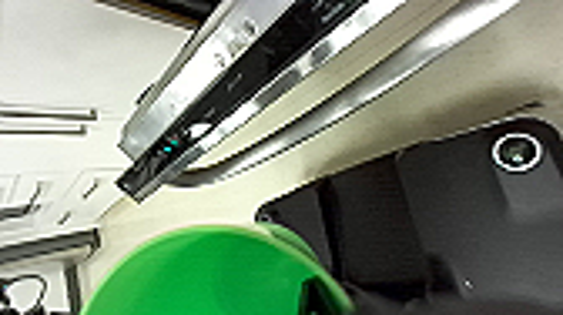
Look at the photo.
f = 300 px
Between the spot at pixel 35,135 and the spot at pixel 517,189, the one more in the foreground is the spot at pixel 517,189.
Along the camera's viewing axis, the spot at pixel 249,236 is 5.7 inches out.
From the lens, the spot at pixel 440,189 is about 19.5 inches away.
